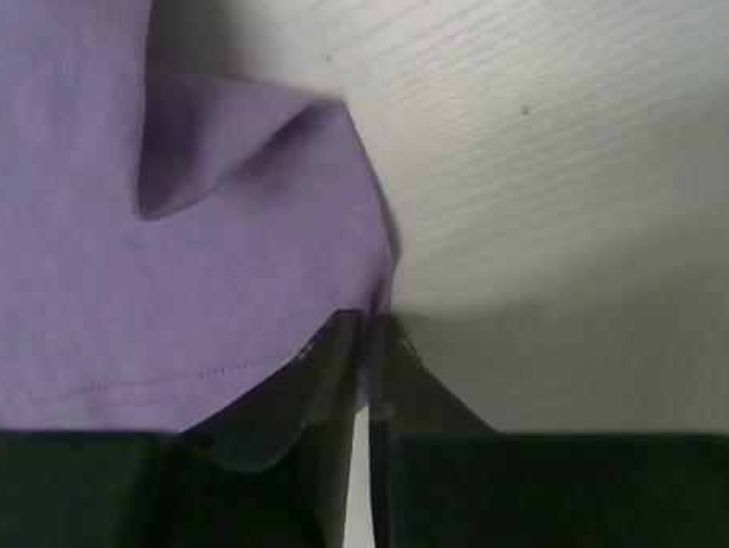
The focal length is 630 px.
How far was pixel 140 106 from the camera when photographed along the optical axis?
0.368 feet

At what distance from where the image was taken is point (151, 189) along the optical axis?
125 mm

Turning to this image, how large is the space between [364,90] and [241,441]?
0.07m

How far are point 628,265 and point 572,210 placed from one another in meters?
0.01

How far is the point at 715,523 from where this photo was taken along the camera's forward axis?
0.101ft

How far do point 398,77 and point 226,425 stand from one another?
72 mm

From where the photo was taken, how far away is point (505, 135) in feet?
0.38

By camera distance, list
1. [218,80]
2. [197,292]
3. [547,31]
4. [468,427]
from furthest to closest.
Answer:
1. [197,292]
2. [218,80]
3. [547,31]
4. [468,427]

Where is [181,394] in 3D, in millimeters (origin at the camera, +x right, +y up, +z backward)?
(-49, -32, -170)

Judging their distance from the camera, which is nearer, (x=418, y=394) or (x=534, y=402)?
(x=418, y=394)

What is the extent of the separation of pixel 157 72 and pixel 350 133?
0.04m

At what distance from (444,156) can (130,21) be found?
61mm

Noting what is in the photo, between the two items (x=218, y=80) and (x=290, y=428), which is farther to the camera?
(x=218, y=80)

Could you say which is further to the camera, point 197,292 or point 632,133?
point 197,292

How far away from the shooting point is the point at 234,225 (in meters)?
0.14

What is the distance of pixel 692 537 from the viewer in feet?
0.10

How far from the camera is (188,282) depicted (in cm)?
15.2

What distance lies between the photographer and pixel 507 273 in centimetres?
12.9

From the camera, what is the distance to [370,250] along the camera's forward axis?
0.13 m

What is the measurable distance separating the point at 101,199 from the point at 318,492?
100 millimetres

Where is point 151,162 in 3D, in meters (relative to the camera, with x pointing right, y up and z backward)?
(-0.042, 0.022, -0.126)

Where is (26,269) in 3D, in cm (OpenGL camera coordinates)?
(-8.9, 0.1, -16.8)

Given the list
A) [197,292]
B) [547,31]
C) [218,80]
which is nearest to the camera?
[547,31]
